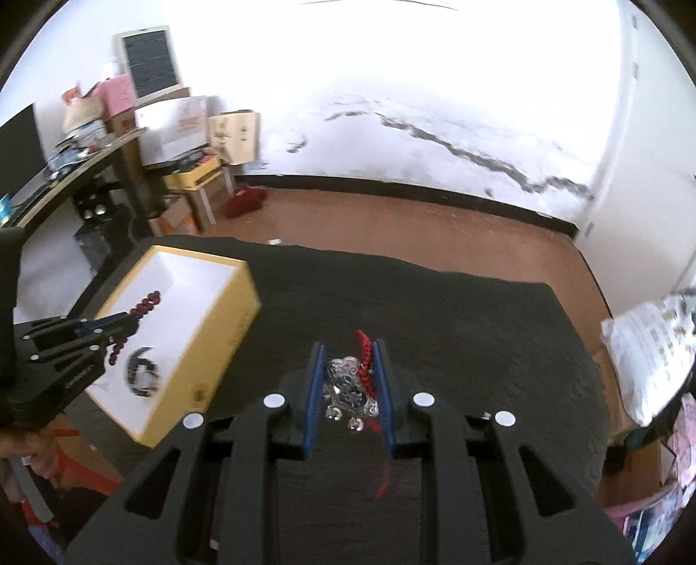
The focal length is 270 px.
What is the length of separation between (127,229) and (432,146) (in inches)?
66.10

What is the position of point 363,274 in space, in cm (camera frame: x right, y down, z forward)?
(2.6, -2.1, 52.5)

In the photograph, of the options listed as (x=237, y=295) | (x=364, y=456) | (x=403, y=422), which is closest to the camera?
(x=403, y=422)

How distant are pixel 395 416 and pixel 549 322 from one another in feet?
1.754

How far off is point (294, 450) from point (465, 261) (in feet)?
4.331

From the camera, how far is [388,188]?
158.6cm

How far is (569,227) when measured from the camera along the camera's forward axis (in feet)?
4.553

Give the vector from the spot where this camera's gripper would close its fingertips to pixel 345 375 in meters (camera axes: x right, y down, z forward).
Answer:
(-0.003, 0.007, -0.006)

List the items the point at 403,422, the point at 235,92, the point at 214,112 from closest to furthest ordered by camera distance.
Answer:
the point at 403,422
the point at 235,92
the point at 214,112

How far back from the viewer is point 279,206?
5.157 ft

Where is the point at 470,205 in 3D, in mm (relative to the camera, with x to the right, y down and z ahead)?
(766, -505, 1528)

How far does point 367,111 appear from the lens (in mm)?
1271

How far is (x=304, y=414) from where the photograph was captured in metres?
0.076

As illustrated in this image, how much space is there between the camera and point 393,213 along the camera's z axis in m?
1.505

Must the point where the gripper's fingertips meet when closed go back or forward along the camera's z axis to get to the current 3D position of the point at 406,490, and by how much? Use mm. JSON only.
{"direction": "forward", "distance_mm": 131}

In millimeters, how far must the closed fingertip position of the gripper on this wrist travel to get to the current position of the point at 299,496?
272

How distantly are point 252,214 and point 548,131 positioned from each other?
6.160 ft

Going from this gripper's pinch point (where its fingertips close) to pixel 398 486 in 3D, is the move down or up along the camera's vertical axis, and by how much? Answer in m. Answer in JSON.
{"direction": "down", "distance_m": 0.222}

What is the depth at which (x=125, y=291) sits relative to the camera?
37.1 centimetres

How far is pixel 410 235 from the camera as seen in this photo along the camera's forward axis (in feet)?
4.486

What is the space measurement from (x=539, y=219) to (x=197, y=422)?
197.3 centimetres

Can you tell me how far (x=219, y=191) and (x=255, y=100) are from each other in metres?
0.624

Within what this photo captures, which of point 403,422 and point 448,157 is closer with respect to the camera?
point 403,422

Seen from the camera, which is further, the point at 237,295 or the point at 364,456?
the point at 237,295

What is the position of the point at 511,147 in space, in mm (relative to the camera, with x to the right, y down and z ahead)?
(946, -803, 1195)

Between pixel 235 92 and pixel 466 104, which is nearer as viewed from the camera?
pixel 466 104

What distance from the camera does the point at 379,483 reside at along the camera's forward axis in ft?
0.880
